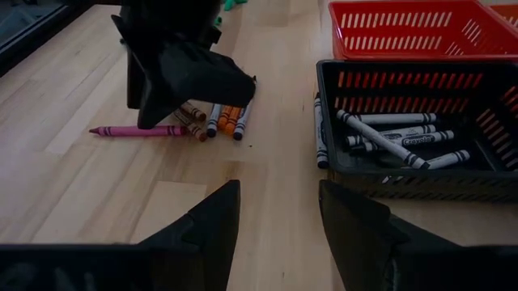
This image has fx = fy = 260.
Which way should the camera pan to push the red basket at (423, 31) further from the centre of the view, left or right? left
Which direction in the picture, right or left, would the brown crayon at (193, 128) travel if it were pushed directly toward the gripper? right
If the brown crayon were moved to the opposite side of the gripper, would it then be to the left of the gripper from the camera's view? no
